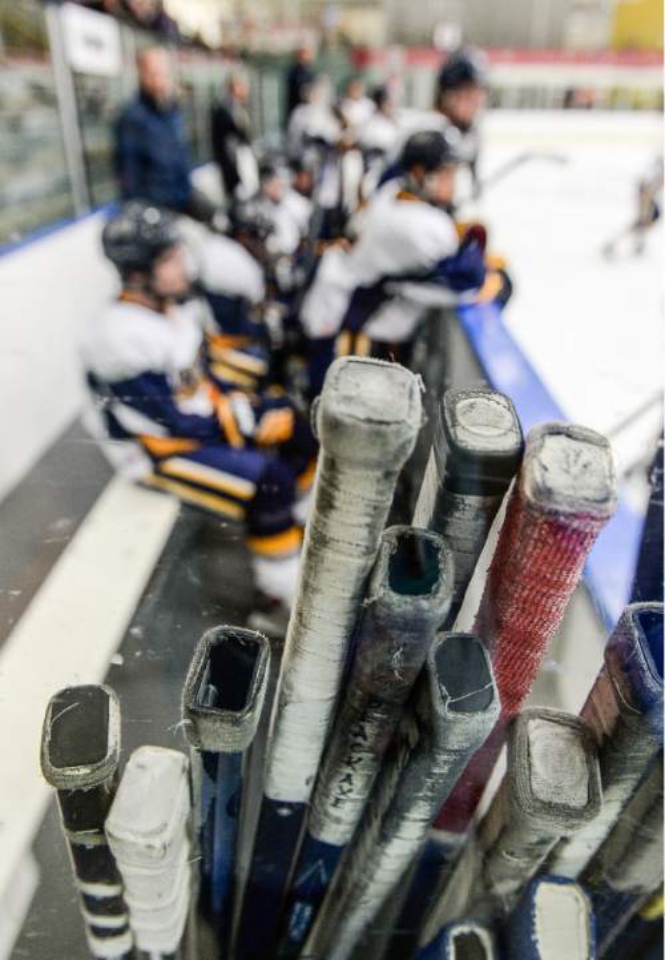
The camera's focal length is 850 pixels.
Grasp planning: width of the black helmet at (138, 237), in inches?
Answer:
9.2 in
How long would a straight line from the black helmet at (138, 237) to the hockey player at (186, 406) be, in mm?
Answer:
533 mm
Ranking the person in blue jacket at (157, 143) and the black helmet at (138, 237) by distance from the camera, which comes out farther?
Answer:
the person in blue jacket
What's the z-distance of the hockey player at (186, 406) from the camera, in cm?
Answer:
265.6 cm
